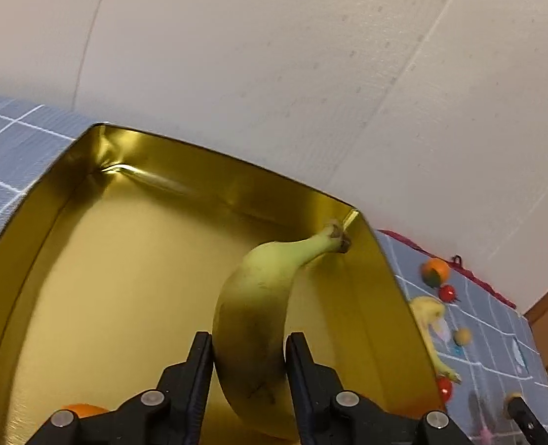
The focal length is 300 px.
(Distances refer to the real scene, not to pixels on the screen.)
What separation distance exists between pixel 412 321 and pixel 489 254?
46.2 cm

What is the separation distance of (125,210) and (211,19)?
0.257m

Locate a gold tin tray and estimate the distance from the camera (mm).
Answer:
(133, 232), 216 mm

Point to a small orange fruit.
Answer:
(81, 410)

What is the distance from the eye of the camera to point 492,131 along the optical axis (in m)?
0.376

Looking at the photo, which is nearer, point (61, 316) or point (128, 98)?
point (61, 316)

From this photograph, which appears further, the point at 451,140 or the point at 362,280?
the point at 451,140

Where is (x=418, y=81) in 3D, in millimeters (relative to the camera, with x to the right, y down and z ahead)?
(198, -196, 347)

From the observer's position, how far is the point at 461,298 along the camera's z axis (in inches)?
17.18

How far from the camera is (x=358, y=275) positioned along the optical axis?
290mm

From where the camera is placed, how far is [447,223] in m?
0.479

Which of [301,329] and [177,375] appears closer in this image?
[177,375]

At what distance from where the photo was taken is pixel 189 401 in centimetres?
6.9

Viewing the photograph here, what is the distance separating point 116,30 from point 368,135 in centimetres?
36.7

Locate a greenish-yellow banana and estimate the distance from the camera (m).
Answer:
(261,311), 0.096 m

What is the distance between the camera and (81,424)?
5.4 cm

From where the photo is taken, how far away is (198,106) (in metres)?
0.372

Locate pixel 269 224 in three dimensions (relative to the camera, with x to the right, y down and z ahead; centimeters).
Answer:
(-0.5, 0.2, 30.9)

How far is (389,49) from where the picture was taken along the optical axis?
0.326 meters

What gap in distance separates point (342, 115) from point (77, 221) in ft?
1.100
